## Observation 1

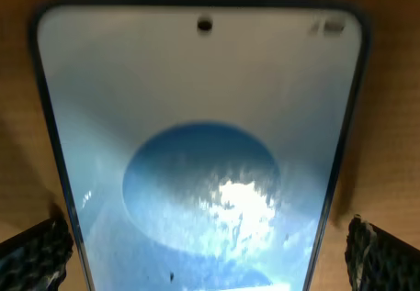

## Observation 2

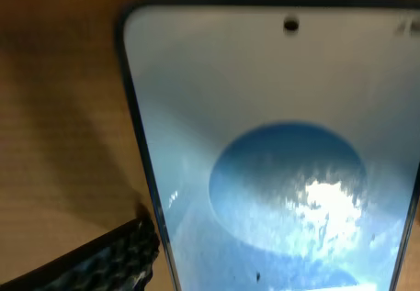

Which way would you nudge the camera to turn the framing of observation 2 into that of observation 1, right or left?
right
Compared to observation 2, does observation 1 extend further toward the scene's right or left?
right
